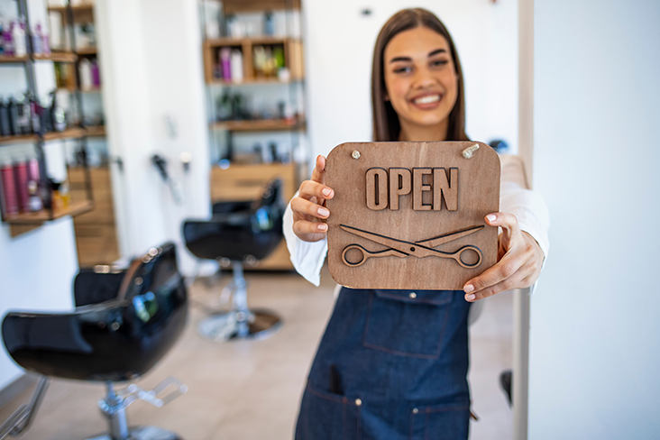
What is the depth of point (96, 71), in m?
3.98
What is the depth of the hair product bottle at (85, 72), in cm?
393.9
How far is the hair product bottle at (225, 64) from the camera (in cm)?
454.3
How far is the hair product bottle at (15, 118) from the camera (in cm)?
271.5
